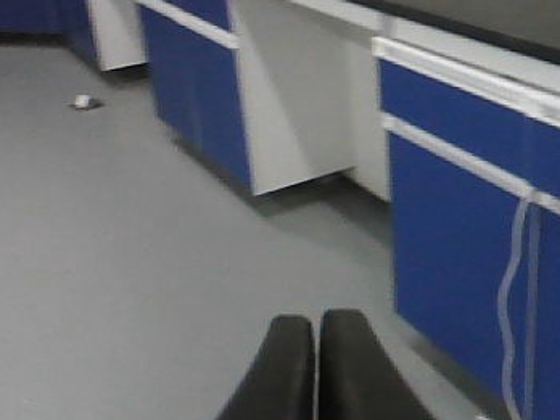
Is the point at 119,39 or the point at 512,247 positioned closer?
the point at 512,247

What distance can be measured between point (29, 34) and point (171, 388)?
3.141 metres

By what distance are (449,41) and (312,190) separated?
46.52 inches

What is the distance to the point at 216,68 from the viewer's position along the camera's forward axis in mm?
2172

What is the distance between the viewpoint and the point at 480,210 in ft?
4.284

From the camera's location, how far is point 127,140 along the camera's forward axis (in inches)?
113.02

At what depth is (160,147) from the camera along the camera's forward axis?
2783 mm

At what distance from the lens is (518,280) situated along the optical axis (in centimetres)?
123.9

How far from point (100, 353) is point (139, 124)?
1.374 m

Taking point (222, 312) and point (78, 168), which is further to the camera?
point (78, 168)

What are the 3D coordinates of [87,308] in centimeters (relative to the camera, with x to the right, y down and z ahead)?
(-45.8, 23.3, 194.0)

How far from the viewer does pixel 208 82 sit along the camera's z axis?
227.1 cm

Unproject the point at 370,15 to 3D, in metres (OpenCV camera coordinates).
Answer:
(0.160, -0.346, 1.388)

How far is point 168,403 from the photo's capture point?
1.618 m

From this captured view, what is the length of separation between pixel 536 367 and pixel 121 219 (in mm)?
1396

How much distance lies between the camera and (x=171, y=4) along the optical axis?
2334mm

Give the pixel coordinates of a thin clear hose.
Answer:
(506, 301)

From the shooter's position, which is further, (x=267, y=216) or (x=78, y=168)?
(x=78, y=168)
